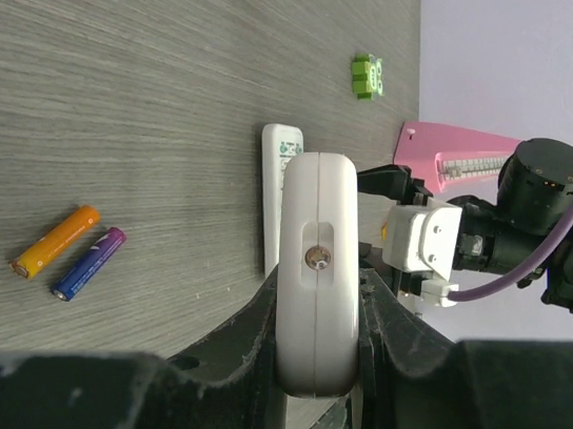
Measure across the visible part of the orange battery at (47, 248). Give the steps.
Physical span: about 4.4 cm
Endpoints: (18, 272), (96, 210)
Span in pixels = sqrt((96 - 18)^2 + (272 - 210)^2) = 100 px
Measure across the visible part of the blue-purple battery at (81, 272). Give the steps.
Physical span: about 4.4 cm
Endpoints: (58, 297), (121, 230)
Span in pixels = sqrt((121 - 58)^2 + (297 - 230)^2) = 92 px
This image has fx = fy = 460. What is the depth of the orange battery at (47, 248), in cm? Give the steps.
Depth = focal length * physical span / span in pixels = 460 * 4.4 / 100 = 20.2 cm
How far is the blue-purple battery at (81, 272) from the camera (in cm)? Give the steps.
Depth = focal length * physical span / span in pixels = 460 * 4.4 / 92 = 22.0 cm
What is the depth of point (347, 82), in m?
0.541
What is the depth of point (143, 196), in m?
0.262
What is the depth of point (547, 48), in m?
0.818
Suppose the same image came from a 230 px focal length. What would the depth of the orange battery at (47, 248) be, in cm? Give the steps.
Depth = focal length * physical span / span in pixels = 230 * 4.4 / 100 = 10.1 cm
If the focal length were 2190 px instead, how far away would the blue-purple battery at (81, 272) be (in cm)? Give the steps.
Depth = focal length * physical span / span in pixels = 2190 * 4.4 / 92 = 104.7 cm
